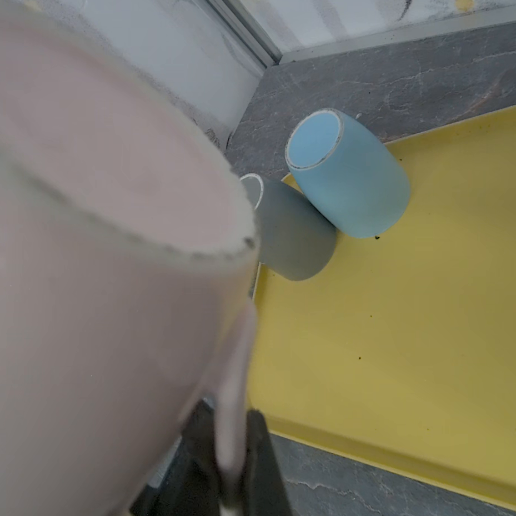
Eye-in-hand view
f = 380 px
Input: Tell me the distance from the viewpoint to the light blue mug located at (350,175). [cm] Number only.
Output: 30.9
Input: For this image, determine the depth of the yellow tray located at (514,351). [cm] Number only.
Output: 25.3
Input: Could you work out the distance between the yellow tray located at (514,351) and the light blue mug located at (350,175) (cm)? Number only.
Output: 15.9
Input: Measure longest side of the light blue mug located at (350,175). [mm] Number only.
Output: 122
